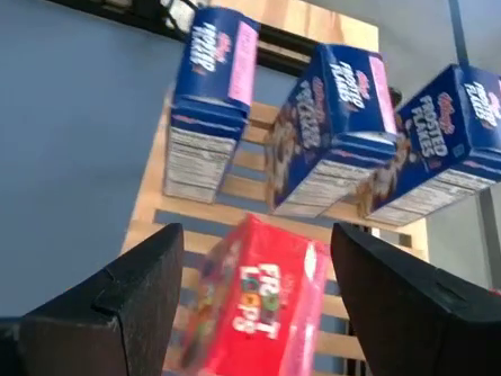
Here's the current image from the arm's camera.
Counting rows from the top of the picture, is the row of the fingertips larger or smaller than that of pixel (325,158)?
Larger

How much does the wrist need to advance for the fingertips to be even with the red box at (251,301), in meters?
0.026m

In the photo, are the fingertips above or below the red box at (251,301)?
Above

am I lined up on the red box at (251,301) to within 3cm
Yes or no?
No

